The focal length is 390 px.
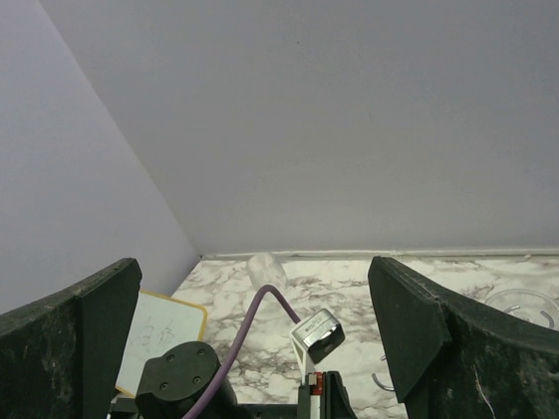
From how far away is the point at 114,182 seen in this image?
101.3cm

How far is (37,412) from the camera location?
8.0 cm

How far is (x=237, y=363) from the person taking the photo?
31.05 inches

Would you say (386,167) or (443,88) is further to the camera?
(386,167)

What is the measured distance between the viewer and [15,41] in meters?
0.832

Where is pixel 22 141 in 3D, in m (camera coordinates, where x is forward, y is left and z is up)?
(0.828, 0.553, 0.146)

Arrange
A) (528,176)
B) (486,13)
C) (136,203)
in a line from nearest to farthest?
(486,13) < (528,176) < (136,203)

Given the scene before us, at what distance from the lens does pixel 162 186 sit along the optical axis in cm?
111.6

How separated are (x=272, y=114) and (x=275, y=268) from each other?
1.052ft

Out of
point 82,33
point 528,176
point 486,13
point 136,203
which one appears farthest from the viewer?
point 136,203

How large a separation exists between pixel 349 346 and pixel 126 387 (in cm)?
46.8

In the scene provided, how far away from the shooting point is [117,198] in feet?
3.330

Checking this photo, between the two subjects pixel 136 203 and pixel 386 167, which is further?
pixel 136 203

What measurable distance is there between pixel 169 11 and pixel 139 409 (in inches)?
29.11

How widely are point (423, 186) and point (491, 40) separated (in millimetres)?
287

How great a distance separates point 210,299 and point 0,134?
1.947 feet

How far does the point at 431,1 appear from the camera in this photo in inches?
23.60

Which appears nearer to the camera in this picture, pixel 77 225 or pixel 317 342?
pixel 317 342

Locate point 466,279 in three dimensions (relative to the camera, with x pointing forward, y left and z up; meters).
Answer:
(0.758, -0.362, -0.135)

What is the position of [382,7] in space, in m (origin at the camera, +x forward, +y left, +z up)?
(0.630, -0.164, 0.323)

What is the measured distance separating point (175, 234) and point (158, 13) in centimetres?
61.6

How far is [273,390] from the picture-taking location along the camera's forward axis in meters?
0.704

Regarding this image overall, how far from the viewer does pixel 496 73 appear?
0.623 metres
